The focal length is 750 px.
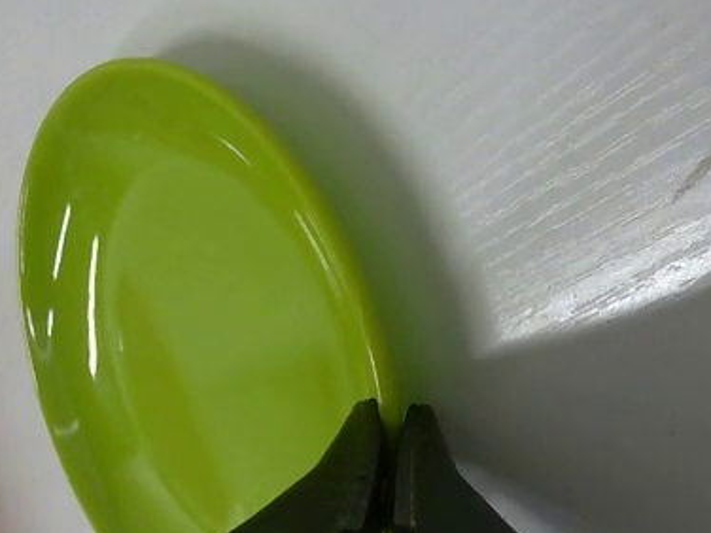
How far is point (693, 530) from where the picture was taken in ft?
0.365

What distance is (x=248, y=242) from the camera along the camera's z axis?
0.171 m

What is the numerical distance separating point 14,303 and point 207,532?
0.434 ft

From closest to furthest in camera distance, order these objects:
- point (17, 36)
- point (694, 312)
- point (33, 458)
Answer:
1. point (694, 312)
2. point (17, 36)
3. point (33, 458)

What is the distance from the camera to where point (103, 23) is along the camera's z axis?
20.6cm

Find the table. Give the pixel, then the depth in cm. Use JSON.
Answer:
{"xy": [657, 161], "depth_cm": 10.6}

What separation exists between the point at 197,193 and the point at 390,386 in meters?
0.073

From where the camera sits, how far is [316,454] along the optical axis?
17.0cm

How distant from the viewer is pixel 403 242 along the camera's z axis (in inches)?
5.68

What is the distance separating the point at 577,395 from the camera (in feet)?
0.401

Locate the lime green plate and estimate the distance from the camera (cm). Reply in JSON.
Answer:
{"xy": [184, 312], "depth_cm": 19.8}

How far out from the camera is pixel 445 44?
12.9 centimetres

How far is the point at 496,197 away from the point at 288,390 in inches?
2.85

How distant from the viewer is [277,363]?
6.82 inches

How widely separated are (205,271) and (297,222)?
4.2 cm

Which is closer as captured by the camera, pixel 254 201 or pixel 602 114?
pixel 602 114

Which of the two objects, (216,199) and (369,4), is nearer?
(369,4)

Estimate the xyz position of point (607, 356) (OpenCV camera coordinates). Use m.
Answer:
(0.041, 0.015, 0.117)

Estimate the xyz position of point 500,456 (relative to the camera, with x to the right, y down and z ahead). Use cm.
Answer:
(2.7, 3.6, 13.7)
